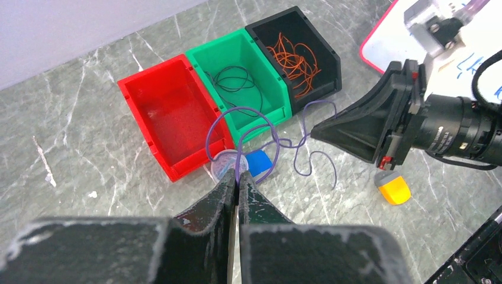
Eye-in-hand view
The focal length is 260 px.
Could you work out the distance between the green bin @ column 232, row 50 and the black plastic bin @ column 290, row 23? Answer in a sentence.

The green bin @ column 232, row 50 and the black plastic bin @ column 290, row 23 are 129 mm apart.

